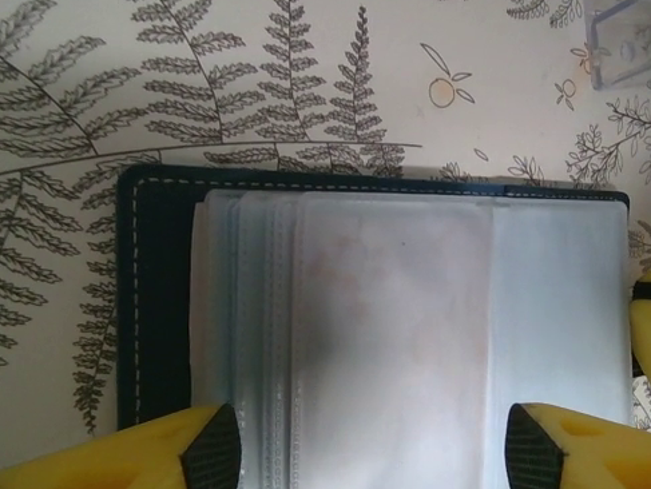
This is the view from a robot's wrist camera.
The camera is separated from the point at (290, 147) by 4.7 in.
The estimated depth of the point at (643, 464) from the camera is 2.6 in.
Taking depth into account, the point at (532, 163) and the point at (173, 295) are 4.4 in apart.
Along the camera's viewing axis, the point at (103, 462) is 2.9 in out.
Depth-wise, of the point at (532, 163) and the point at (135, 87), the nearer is the point at (135, 87).
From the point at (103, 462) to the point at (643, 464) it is 2.9 in.
